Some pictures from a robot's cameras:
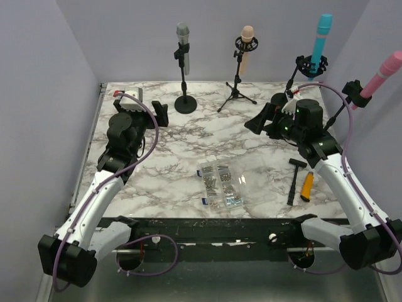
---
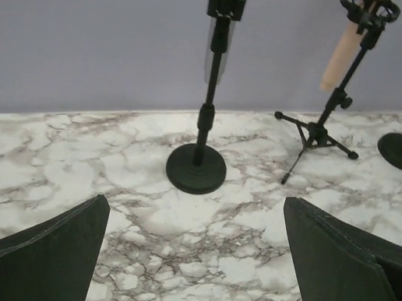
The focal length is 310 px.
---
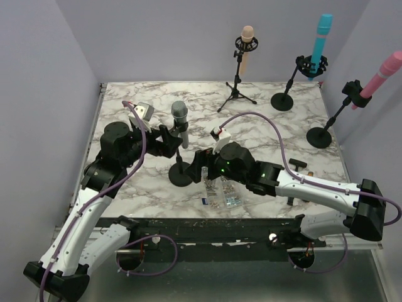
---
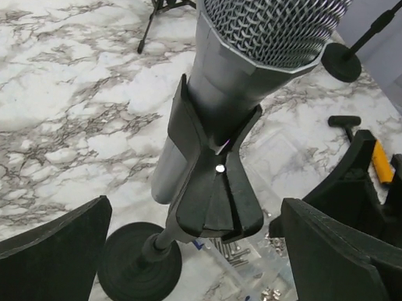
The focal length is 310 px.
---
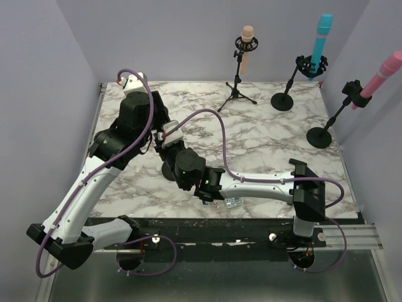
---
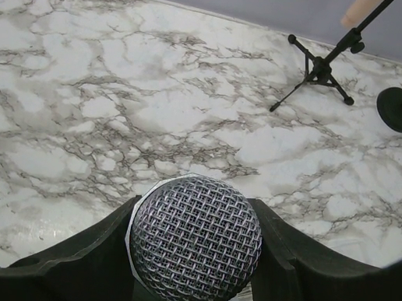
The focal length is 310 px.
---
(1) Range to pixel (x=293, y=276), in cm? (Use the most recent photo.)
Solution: 6.1 cm
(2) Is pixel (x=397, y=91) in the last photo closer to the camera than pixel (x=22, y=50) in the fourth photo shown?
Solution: no
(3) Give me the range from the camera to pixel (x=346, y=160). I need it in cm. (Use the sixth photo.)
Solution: 60.0 cm
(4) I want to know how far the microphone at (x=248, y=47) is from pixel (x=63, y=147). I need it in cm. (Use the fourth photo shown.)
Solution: 39.7 cm
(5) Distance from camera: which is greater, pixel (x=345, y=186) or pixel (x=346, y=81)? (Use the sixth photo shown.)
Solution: pixel (x=346, y=81)
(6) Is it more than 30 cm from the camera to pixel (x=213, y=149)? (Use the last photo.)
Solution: yes
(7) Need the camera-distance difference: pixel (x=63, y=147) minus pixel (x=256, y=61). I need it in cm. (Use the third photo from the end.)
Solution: 33.2 cm
